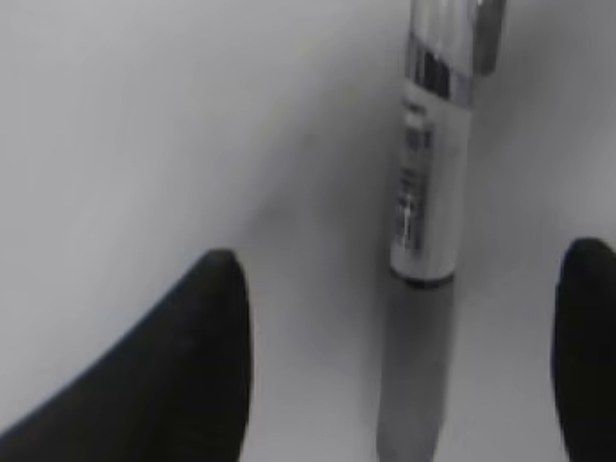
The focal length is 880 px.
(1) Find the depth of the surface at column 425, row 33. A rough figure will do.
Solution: 13 centimeters, roughly.
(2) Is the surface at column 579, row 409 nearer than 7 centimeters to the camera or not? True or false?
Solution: false
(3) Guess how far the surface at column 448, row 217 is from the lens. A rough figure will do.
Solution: I'd estimate 15 centimeters.
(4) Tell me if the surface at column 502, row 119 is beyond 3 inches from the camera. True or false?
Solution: true
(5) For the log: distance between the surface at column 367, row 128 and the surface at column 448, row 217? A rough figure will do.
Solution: The distance is about 2 centimeters.
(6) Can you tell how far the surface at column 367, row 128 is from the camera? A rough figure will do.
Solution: I'd say 15 centimeters.
